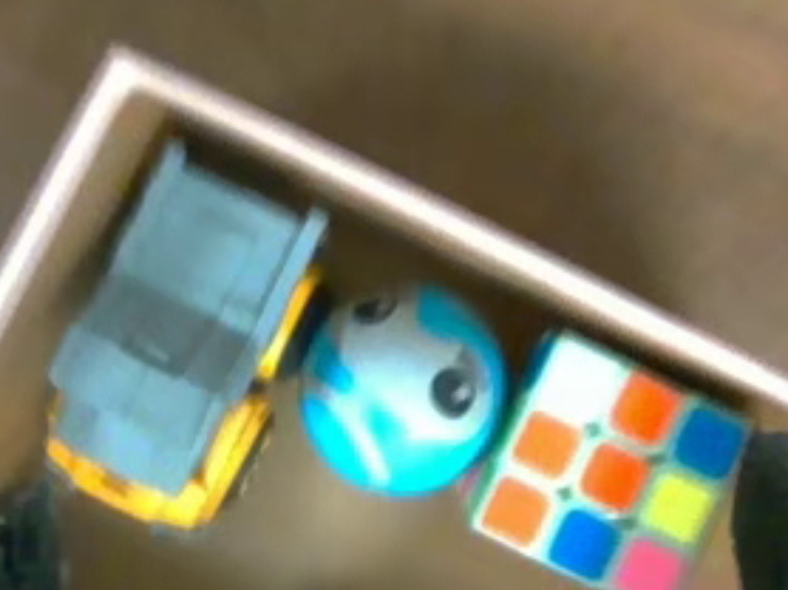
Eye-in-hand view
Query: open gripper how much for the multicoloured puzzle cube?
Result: About 58 mm
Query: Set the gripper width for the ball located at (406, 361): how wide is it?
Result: About 57 mm
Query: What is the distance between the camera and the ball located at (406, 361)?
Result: About 247 mm
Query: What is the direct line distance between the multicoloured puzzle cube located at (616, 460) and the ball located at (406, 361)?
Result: About 61 mm
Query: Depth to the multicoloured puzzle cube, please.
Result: About 241 mm
